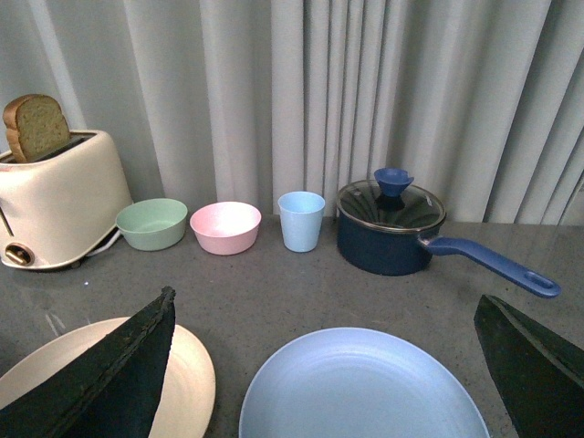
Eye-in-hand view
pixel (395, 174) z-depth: 0.554 m
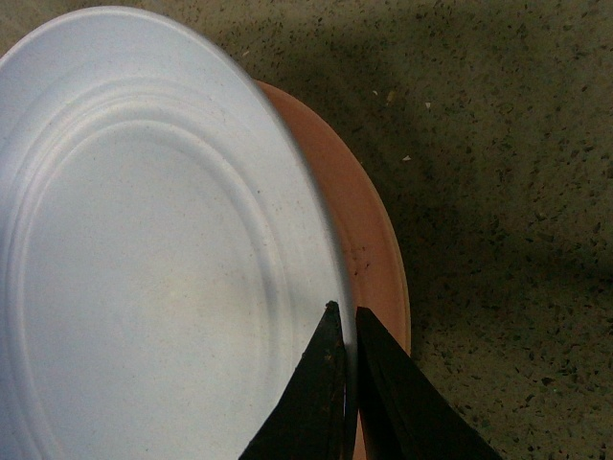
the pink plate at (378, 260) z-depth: 0.140 m
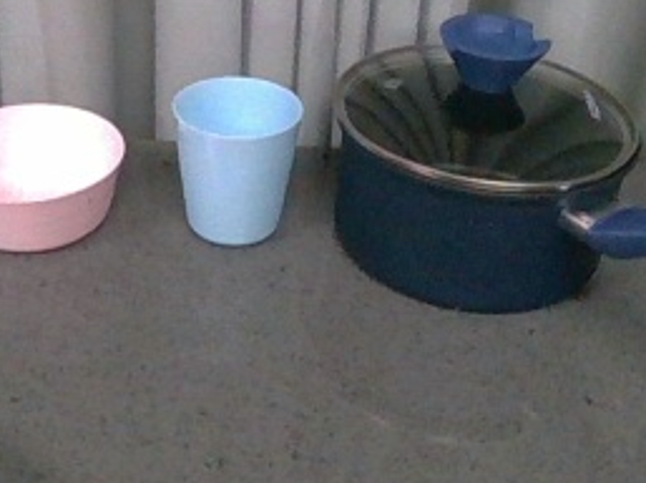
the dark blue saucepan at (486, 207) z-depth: 0.521 m
